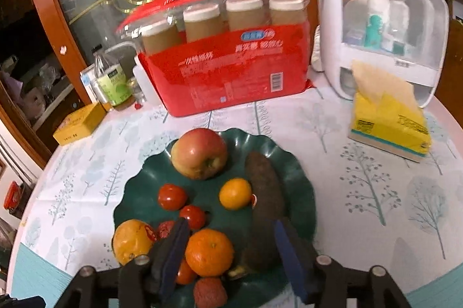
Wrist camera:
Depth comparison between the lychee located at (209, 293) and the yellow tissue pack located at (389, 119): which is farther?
The yellow tissue pack.

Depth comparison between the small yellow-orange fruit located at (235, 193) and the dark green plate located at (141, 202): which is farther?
The dark green plate.

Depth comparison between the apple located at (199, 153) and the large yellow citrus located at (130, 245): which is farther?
The apple.

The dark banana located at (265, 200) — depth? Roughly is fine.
19 cm.

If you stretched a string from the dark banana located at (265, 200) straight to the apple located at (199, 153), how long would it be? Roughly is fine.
9 cm.

